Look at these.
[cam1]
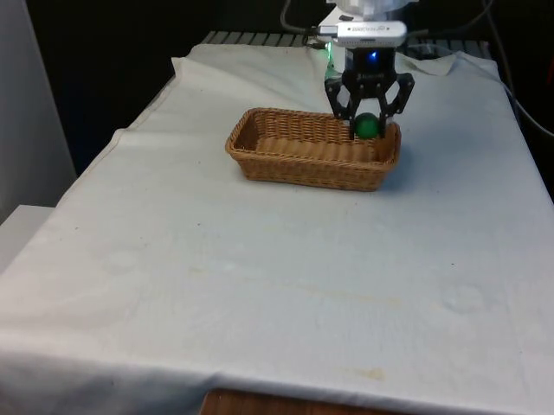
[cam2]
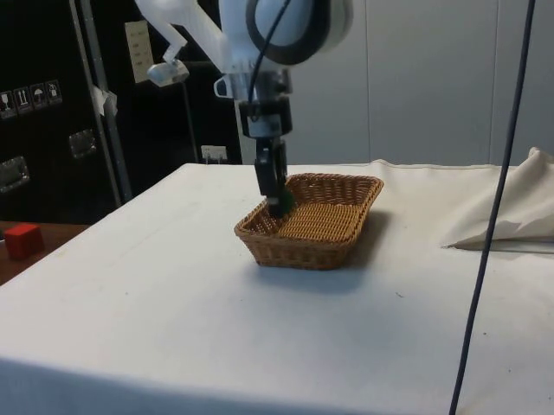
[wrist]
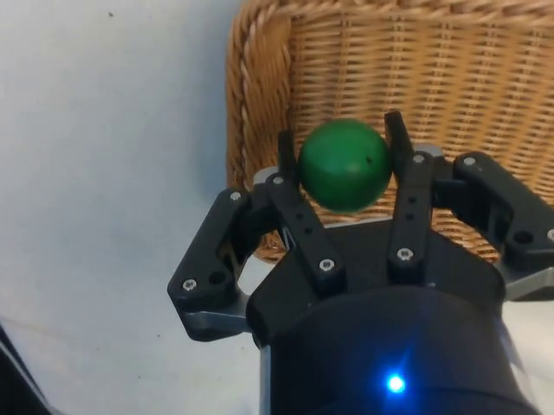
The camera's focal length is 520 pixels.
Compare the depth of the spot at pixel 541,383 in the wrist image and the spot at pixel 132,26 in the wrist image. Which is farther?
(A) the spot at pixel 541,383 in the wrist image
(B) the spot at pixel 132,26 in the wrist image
A
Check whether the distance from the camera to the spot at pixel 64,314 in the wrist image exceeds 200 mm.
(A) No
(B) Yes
B
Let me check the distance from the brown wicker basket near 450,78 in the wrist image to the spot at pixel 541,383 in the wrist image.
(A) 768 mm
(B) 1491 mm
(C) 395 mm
C
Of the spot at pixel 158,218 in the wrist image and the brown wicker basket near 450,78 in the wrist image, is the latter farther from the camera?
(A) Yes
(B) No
B
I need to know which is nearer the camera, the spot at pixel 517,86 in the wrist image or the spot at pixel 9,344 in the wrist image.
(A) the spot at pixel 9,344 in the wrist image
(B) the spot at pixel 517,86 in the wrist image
B
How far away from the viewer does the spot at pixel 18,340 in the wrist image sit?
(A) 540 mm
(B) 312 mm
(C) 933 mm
A
